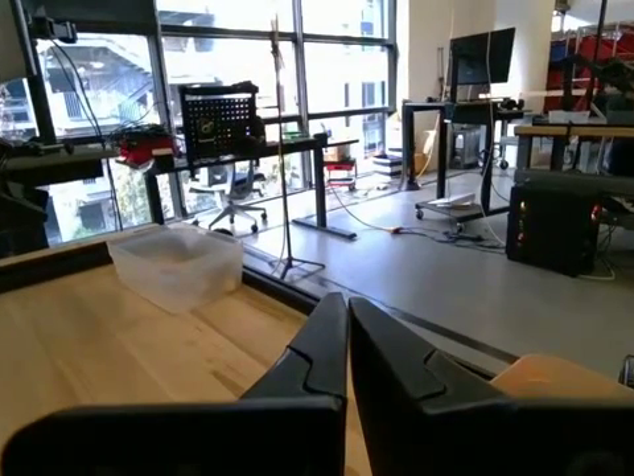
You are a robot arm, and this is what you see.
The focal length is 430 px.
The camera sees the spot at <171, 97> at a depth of 11.9 ft.
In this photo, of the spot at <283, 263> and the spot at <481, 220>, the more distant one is the spot at <481, 220>.
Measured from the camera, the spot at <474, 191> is 12.7 ft away.
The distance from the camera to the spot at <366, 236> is 11.3 ft.
